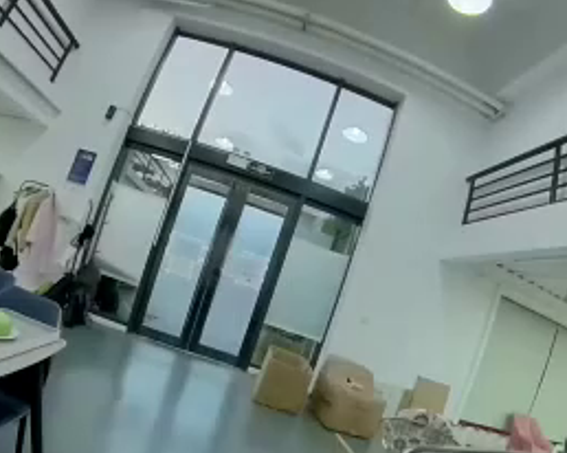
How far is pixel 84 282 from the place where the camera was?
3716 millimetres

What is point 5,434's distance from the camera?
1.155 metres

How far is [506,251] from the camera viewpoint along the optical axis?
3471mm

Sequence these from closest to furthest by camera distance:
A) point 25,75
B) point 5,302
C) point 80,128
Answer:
point 5,302, point 25,75, point 80,128

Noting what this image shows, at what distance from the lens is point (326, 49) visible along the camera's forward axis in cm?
483.7

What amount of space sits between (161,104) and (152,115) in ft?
0.692

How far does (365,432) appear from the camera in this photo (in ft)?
9.771

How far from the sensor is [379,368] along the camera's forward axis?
13.599 ft

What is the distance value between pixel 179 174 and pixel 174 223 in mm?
679

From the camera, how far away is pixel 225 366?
408.6cm

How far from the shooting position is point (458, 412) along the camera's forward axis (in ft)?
13.712

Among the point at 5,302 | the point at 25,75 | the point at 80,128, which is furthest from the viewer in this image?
the point at 80,128

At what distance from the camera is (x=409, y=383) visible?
4.158m

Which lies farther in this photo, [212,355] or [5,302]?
[212,355]

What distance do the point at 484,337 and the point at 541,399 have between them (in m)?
1.874

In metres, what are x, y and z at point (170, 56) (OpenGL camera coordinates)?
(-1.674, 2.677, -4.899)

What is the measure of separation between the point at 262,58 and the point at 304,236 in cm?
282.5

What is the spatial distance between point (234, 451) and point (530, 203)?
4.068 metres

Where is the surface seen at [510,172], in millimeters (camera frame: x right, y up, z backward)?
(2958, 822, -4018)

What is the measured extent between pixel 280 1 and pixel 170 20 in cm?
164.7

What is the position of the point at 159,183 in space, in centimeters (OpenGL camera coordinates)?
(-169.7, 63.5, -449.6)
